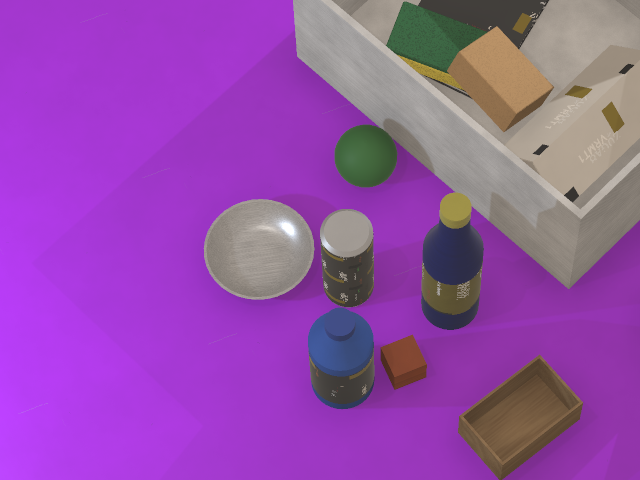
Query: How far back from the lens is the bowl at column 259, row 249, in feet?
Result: 7.9 ft.
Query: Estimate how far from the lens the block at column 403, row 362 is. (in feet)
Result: Somewhere near 7.6 ft.
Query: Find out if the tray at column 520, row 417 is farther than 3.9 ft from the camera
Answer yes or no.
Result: Yes
